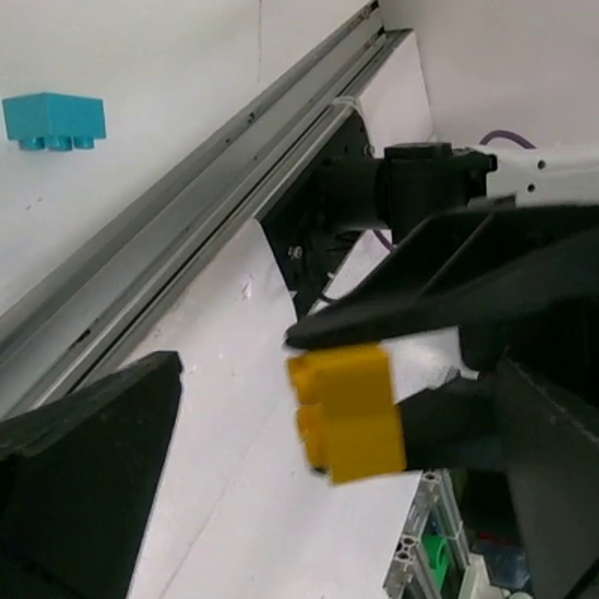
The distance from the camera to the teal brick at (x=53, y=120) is 26 cm.
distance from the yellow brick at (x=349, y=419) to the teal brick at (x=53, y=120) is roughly 21 cm
